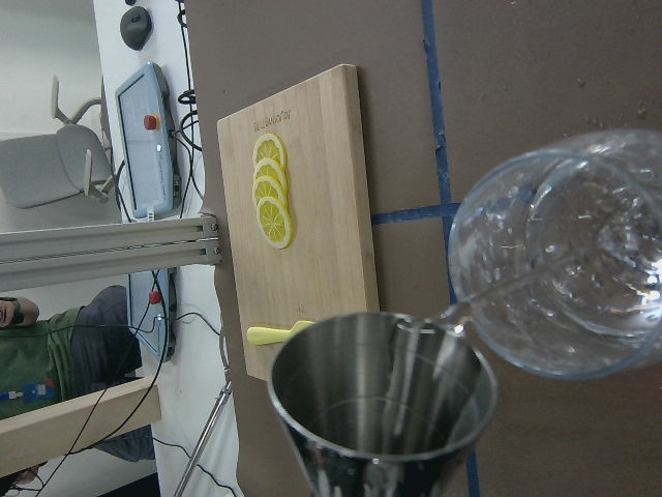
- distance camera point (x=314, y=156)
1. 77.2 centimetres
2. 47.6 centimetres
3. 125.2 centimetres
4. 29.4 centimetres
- 2.
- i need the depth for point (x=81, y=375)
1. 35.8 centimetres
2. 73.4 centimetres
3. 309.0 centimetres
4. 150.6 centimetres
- 4.
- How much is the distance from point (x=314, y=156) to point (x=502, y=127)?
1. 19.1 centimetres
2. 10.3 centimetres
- 1.
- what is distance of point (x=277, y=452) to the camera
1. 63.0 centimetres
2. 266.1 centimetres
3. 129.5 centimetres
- 1.
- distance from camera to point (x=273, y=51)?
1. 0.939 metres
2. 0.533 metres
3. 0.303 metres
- 2.
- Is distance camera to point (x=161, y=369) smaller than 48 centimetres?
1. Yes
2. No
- 2.
